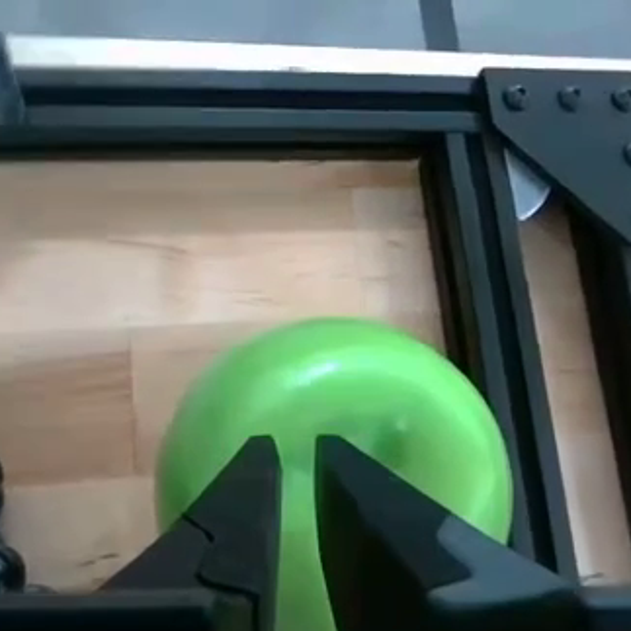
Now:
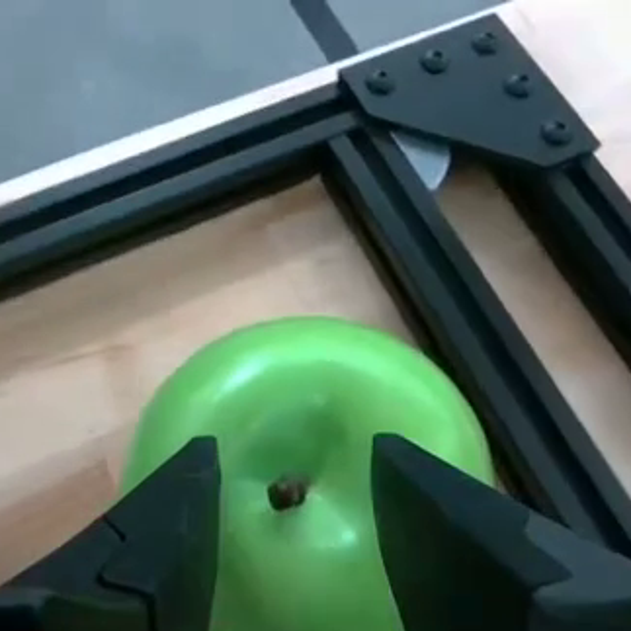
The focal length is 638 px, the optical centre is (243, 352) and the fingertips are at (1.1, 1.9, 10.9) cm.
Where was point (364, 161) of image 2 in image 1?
[469, 166]
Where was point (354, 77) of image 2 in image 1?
[494, 82]
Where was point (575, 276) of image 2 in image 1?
[604, 347]
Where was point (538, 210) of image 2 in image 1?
[602, 276]
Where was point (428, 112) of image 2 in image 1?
[547, 145]
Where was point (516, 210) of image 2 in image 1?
[578, 266]
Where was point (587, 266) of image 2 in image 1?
[621, 343]
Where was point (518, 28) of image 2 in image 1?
out of view
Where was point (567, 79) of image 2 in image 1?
out of view
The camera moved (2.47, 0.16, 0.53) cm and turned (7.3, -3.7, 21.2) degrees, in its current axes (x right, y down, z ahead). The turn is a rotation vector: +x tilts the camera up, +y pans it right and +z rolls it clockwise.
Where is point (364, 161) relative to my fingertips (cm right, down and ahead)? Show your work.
In image 1: (469, 166)
Lens distortion: small
With the camera's turn undone = (469, 166) rotated by (-7.3, 3.7, -21.2) degrees = (439, 172)
Parallax in x = 439 − 364 = 75 px
Pixels from centre = 439 − 243 = 196 px
Depth = (focal length × move right − pixels from centre × move ahead) / parallax = (638 × 2.47 − 196 × 0.53) / 75 = (1575.86 − 103.88) / 75 = 1471.98 / 75 = 19.6 cm
Right of the camera = (x − centre x) × depth / focal length = (364 − 243) × 19.6 / 638 = 3.7 cm
Down from the camera = (y − centre y) × depth / focal length = (161 − 352) × 19.6 / 638 = -5.9 cm
From the fingertips = (right, down, depth) − fingertips = (3.7, -5.9, 19.6) − (1.1, 1.9, 10.9) = (2.6, -7.8, 8.7) cm
Between the fingers? no
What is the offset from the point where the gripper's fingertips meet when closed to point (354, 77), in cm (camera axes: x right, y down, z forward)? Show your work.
In image 1: (494, 82)
Lens distortion: small
With the camera's turn undone = (494, 82) rotated by (-7.3, 3.7, -21.2) degrees = (429, 91)
Parallax in x = 429 − 354 = 75 px
Pixels from centre = 429 − 243 = 186 px
Depth = (focal length × move right − pixels from centre × move ahead) / parallax = (638 × 2.47 − 186 × 0.53) / 75 = (1575.86 − 98.58) / 75 = 1477.28 / 75 = 19.7 cm
Right of the camera = (x − centre x) × depth / focal length = (354 − 243) × 19.7 / 638 = 3.4 cm
Down from the camera = (y − centre y) × depth / focal length = (77 − 352) × 19.7 / 638 = -8.5 cm
From the fingertips = (right, down, depth) − fingertips = (3.4, -8.5, 19.7) − (1.1, 1.9, 10.9) = (2.3, -10.4, 8.8) cm
Between the fingers? no
